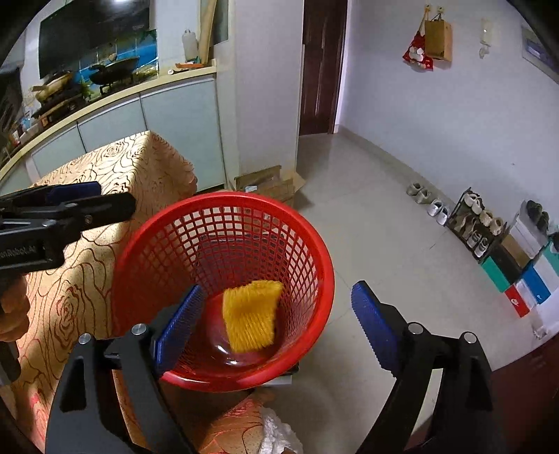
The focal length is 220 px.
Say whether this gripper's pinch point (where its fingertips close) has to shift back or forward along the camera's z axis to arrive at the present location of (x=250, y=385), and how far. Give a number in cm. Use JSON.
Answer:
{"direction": "back", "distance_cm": 1.9}

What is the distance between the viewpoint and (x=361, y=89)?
161.3 cm

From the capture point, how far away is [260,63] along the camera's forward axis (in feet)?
2.163

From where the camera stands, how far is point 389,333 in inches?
2.72

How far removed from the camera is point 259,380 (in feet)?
0.373

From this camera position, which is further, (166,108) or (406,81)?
(406,81)

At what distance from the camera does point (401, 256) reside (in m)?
1.004

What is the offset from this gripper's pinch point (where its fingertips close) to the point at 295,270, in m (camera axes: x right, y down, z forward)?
(0.019, 0.010, 0.116)

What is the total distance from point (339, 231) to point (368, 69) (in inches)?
61.58

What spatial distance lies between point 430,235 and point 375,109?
1230 millimetres

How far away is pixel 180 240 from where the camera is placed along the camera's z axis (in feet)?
0.806

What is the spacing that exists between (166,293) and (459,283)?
1.340 metres

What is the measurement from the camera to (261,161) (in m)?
1.010

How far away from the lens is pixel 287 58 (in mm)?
680

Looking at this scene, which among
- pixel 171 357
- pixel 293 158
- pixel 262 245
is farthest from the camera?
pixel 293 158

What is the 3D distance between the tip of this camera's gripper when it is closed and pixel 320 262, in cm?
6.6

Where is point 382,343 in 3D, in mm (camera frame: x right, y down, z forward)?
(43, 47, 72)

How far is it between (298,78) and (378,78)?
3.930 feet

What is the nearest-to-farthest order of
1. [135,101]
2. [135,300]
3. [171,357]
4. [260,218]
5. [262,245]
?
[171,357]
[135,300]
[260,218]
[262,245]
[135,101]

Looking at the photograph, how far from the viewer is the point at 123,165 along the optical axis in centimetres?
29.8

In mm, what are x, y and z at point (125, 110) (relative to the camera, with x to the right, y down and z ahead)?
(-715, -560, 705)

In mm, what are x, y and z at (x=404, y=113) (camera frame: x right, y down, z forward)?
(1037, -953, 1355)

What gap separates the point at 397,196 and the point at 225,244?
1.458 meters

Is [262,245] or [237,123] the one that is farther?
[237,123]

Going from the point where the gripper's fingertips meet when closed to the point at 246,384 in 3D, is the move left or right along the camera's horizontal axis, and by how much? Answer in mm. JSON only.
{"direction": "left", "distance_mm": 21}

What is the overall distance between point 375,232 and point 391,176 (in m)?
0.737
